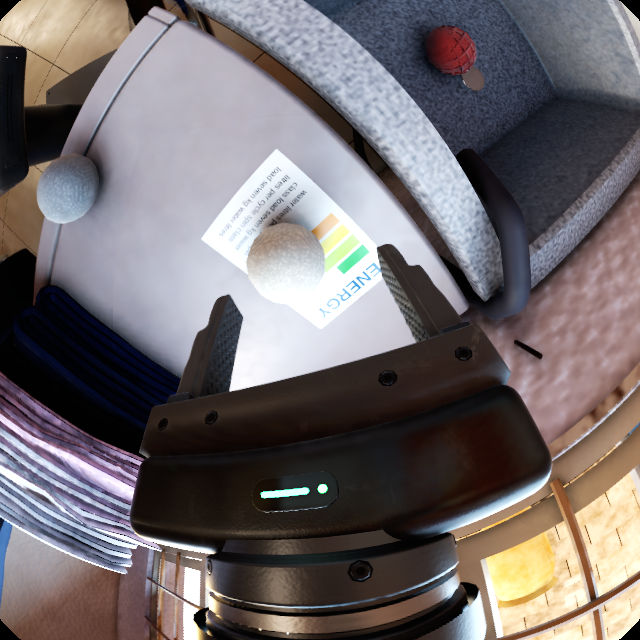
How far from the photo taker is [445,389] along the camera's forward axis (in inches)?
2.16

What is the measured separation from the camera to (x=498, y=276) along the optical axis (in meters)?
0.236

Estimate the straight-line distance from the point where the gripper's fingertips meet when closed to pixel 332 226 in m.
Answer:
0.086

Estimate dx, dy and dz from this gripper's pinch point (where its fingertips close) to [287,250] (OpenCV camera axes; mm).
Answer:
(-13, -25, 17)

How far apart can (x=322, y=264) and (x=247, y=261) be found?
5.5 centimetres

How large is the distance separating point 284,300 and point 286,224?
0.185 ft

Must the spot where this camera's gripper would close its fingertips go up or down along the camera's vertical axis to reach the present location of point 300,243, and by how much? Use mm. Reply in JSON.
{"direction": "up", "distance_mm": 30}

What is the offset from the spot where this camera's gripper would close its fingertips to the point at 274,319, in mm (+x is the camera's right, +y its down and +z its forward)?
(-38, 21, 114)

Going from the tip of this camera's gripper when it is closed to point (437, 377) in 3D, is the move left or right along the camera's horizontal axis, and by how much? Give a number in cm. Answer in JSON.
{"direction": "right", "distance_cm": 3.7}

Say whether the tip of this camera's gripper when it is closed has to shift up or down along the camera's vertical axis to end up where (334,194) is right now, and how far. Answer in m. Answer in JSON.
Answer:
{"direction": "up", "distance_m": 0.080}

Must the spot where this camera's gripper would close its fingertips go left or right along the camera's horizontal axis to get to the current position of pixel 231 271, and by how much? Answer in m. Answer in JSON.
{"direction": "left", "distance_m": 0.072}

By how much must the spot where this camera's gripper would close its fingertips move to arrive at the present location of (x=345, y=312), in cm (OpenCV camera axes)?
(3.5, 1.4, 11.6)

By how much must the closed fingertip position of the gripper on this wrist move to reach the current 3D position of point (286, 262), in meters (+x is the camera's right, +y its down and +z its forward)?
(-0.013, -0.017, 0.018)

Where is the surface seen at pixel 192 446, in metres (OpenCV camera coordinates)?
(-0.036, 0.035, 0.062)

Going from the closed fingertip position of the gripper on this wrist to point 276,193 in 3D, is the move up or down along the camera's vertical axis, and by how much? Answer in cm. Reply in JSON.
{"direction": "up", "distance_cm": 7.9}

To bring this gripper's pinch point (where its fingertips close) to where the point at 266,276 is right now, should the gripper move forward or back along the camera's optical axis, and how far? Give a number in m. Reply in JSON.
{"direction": "forward", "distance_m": 0.023}

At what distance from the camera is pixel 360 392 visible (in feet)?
0.203

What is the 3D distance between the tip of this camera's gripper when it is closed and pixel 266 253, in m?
0.040

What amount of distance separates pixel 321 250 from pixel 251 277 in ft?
0.178

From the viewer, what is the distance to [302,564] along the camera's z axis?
29 mm
